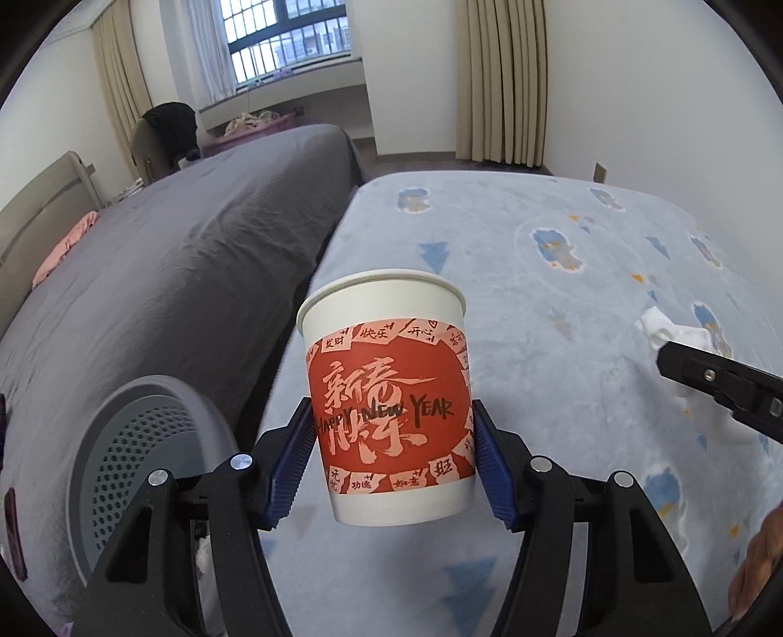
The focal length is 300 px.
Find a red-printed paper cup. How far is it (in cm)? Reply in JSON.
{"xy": [384, 334], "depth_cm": 9.2}
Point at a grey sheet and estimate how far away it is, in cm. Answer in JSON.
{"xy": [183, 280], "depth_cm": 37.5}
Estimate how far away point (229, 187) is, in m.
0.54
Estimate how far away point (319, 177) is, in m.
0.76
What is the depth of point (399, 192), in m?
0.43
